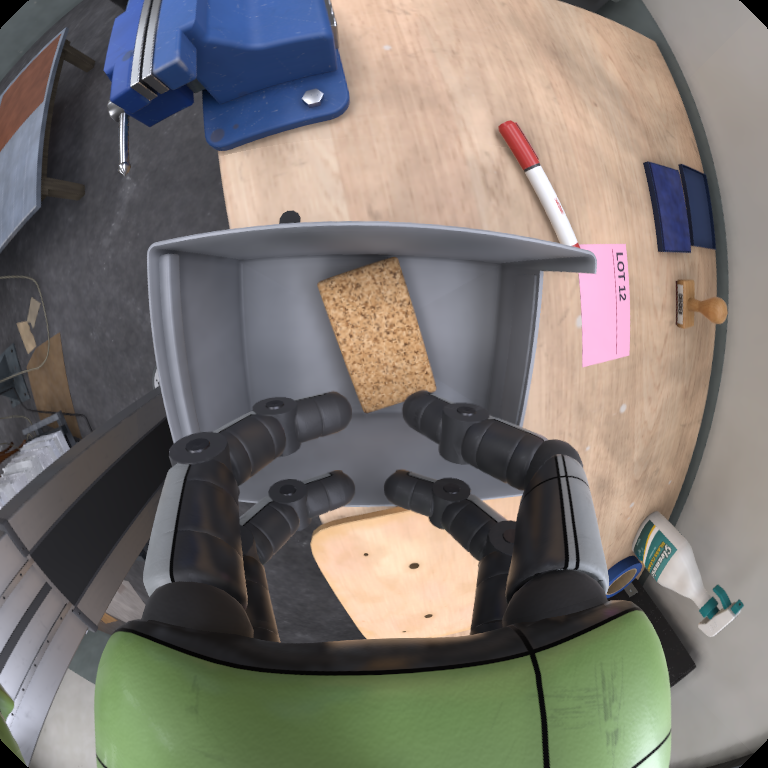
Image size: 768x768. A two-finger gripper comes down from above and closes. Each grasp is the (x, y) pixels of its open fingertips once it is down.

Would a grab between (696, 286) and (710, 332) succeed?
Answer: Yes

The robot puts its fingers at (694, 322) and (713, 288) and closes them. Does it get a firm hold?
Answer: Yes

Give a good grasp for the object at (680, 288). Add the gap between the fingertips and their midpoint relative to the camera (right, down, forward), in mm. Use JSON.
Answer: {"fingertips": [[704, 327], [707, 289]], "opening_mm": 47, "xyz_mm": [382, -90, 225]}

